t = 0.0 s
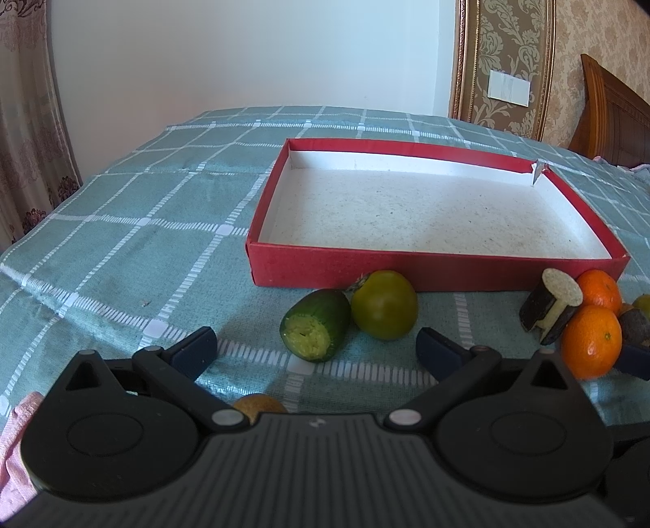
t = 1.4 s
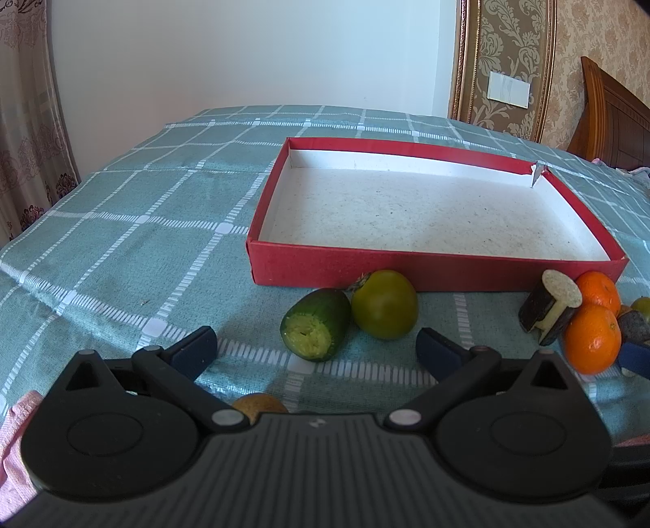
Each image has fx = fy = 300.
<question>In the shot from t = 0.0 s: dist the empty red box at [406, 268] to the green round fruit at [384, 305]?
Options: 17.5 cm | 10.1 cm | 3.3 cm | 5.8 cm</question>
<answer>3.3 cm</answer>
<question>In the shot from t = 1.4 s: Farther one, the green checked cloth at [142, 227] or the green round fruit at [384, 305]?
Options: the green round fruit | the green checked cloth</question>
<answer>the green checked cloth</answer>
